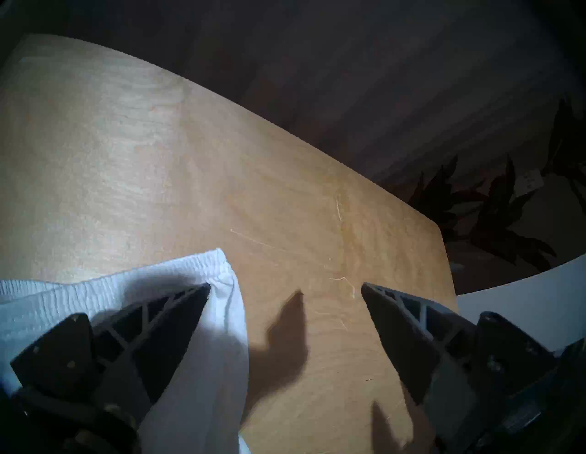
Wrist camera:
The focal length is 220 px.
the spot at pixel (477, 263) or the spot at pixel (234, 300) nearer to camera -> spot at pixel (234, 300)
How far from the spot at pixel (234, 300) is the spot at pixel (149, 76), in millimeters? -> 210
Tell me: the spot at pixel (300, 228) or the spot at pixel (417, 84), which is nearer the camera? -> spot at pixel (300, 228)
